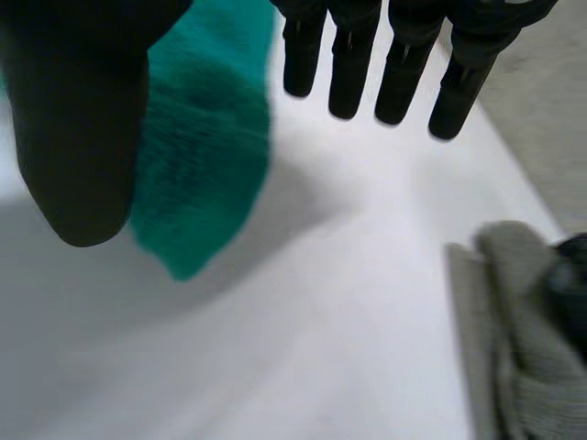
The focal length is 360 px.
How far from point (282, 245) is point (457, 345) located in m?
0.149

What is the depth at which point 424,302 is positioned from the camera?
9.85 inches

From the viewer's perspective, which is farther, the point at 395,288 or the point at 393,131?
the point at 393,131

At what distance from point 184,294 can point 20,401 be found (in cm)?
6.3

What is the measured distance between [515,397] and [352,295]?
0.417 feet

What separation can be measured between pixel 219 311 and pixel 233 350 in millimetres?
18

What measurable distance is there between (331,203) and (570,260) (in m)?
0.212

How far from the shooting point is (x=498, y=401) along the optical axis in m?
0.233

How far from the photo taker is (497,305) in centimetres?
28.2

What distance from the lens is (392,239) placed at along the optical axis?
264 mm

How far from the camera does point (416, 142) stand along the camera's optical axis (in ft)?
1.218

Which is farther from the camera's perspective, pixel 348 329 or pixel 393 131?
pixel 393 131

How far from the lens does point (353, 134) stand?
0.303 meters

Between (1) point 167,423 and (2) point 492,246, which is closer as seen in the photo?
(1) point 167,423

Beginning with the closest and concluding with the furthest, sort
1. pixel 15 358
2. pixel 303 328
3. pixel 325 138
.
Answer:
pixel 15 358, pixel 303 328, pixel 325 138

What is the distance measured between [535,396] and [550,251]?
0.453ft

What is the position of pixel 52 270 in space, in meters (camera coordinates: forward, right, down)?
(0.133, -0.088, 0.020)

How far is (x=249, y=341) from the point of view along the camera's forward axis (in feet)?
0.532

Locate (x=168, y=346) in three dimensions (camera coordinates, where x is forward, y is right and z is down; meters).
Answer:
(0.142, -0.048, 0.051)

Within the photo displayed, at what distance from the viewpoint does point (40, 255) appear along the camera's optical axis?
13.2 centimetres

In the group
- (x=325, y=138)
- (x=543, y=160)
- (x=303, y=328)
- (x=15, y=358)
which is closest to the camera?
(x=15, y=358)

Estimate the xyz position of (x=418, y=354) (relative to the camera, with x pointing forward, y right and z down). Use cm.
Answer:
(22.3, 8.0, 8.5)

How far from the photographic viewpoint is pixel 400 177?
31.7 centimetres
